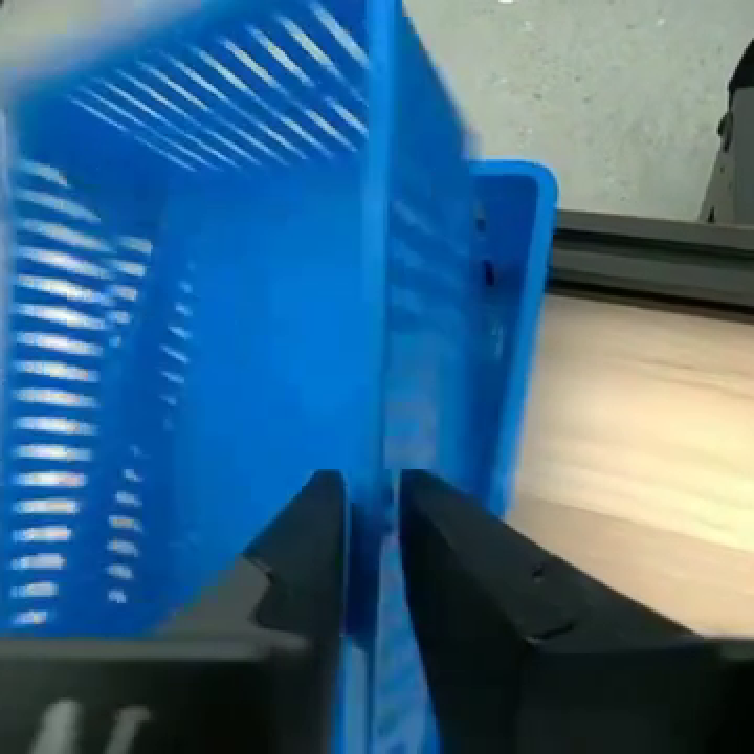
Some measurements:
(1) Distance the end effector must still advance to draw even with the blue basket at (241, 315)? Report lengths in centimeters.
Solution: ~9.1 cm
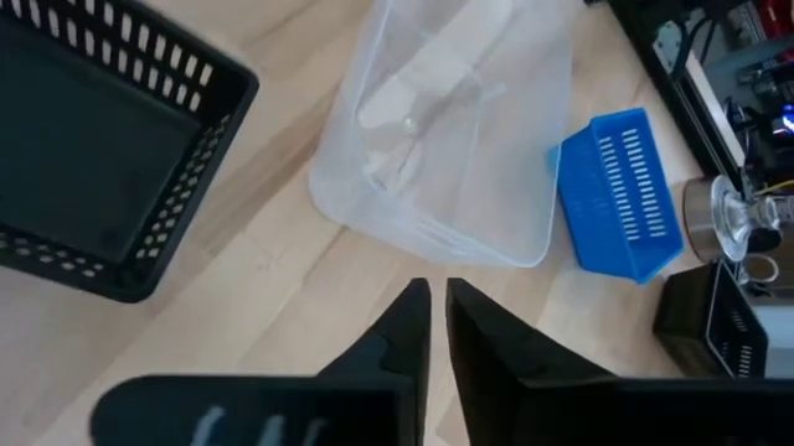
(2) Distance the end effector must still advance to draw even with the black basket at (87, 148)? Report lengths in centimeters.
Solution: ~9.1 cm
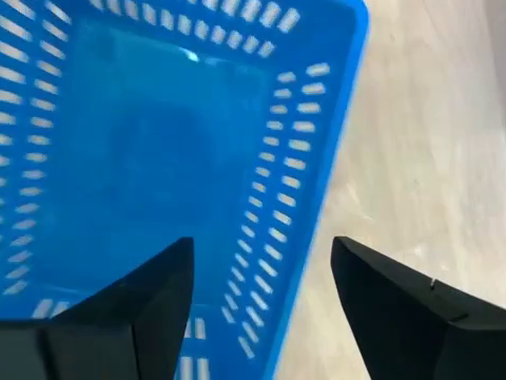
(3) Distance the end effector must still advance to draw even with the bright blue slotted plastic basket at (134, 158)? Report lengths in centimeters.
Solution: ~5.0 cm
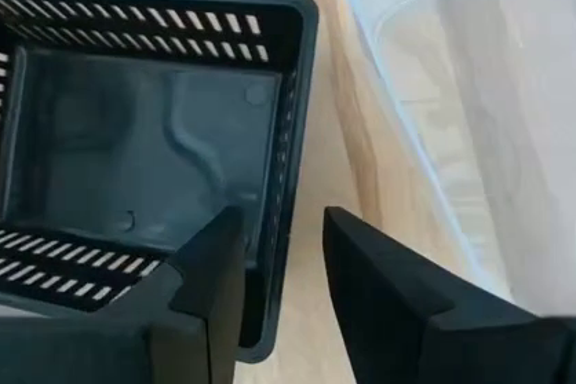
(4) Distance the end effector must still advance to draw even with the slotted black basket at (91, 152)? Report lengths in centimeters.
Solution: ~9.3 cm
